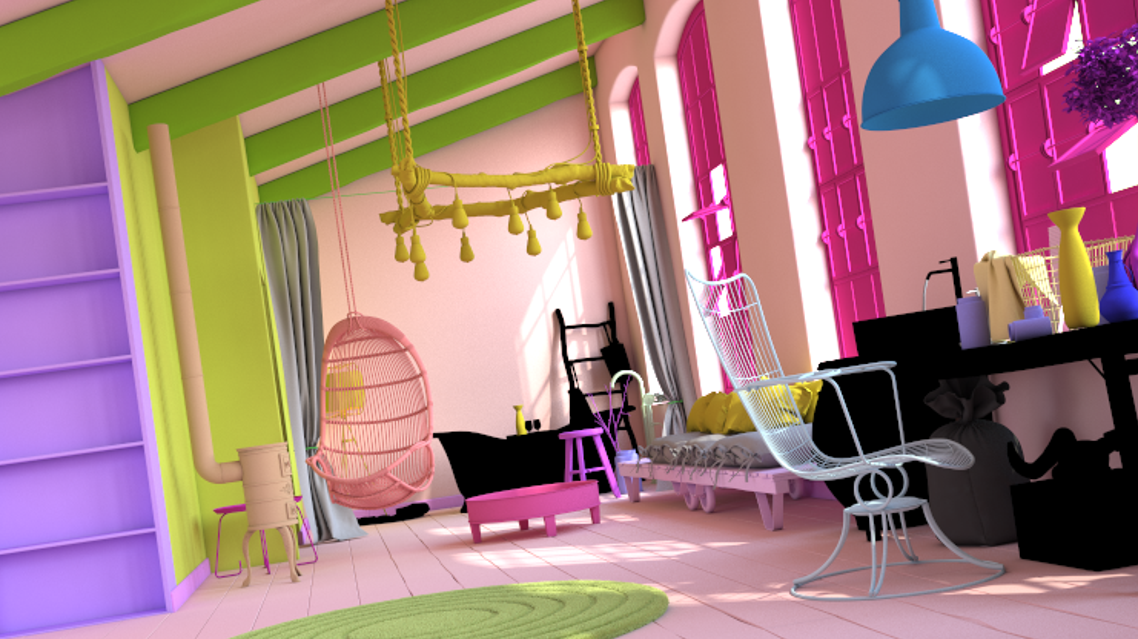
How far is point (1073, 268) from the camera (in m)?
4.350
